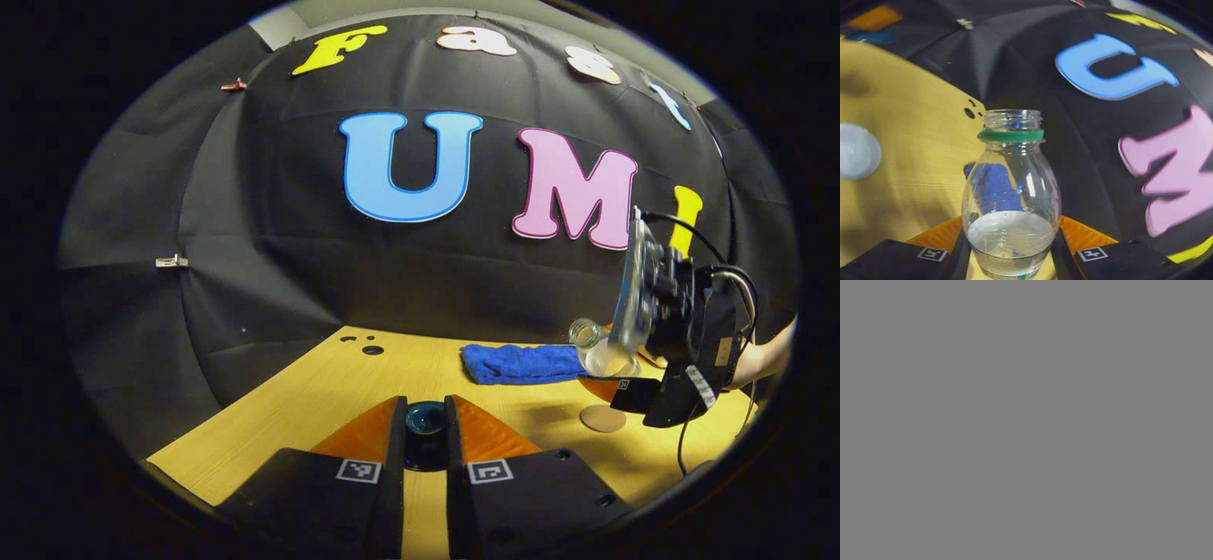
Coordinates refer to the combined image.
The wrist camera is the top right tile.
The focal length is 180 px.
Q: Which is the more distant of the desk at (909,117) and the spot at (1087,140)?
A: spot at (1087,140)
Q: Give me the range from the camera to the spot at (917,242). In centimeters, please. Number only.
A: 7.2
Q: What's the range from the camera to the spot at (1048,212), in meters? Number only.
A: 0.091
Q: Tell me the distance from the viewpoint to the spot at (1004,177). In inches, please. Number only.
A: 3.5
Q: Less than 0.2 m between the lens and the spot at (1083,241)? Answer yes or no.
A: yes
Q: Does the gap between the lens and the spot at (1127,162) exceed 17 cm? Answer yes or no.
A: yes
